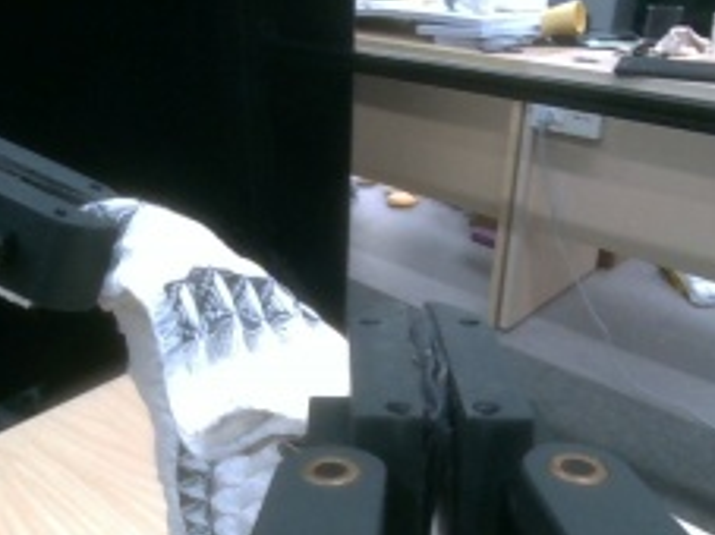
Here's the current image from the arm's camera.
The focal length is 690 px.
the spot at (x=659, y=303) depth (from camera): 209 centimeters
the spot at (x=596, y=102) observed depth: 108 centimeters
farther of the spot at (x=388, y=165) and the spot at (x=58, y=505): the spot at (x=388, y=165)
